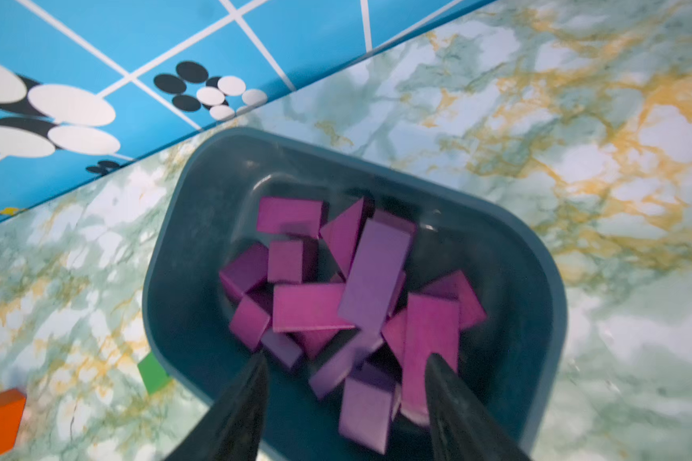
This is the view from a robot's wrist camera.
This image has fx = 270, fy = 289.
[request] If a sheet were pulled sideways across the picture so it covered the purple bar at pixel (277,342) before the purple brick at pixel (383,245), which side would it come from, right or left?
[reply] left
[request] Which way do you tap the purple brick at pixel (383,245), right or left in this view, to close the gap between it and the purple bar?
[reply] left
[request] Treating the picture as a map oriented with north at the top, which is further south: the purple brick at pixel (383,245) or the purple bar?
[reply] the purple bar
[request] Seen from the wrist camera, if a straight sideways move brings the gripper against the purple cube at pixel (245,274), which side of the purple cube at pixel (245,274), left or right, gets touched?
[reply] right
